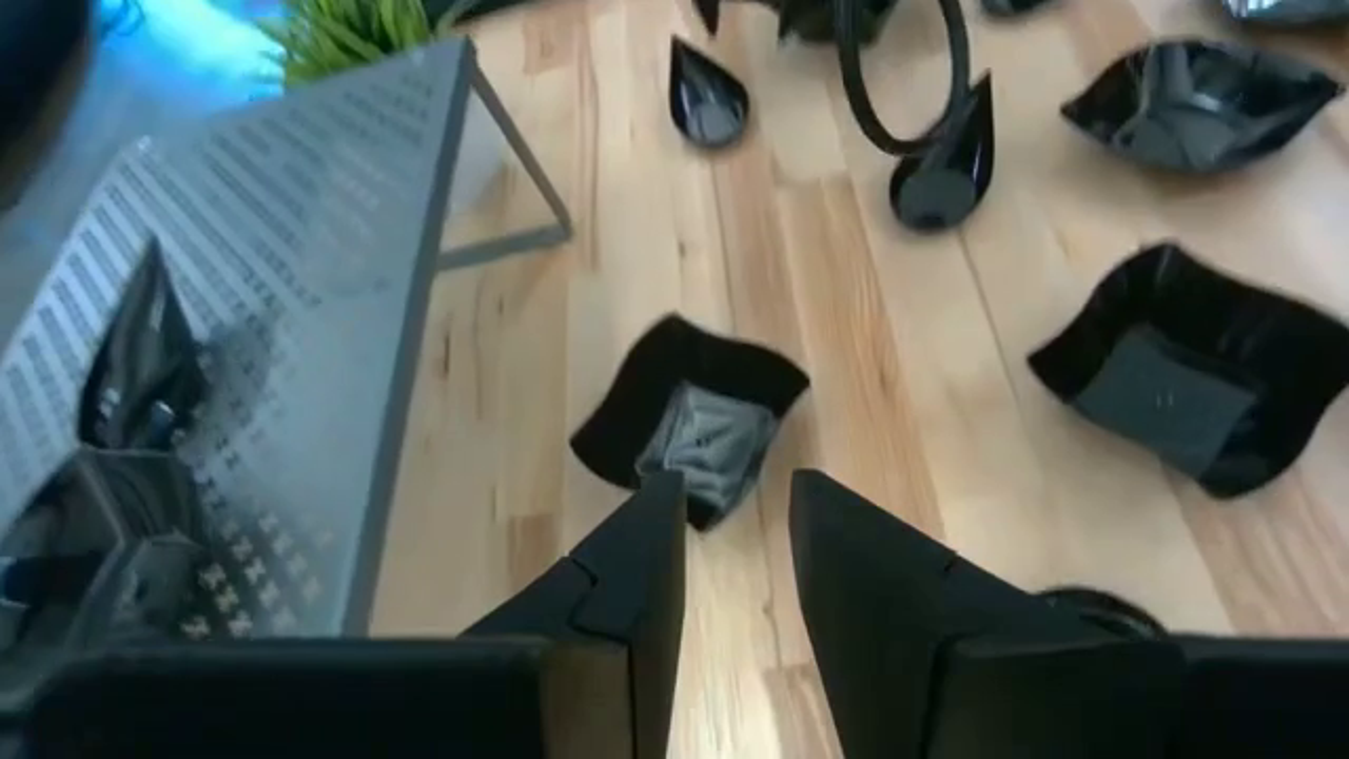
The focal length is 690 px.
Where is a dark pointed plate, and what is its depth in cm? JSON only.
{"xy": [1196, 361], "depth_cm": 27.9}
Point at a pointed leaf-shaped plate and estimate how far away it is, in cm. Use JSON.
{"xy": [709, 95], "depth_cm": 43.3}
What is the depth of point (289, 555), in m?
0.202
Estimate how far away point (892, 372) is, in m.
0.321
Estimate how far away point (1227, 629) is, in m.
0.237
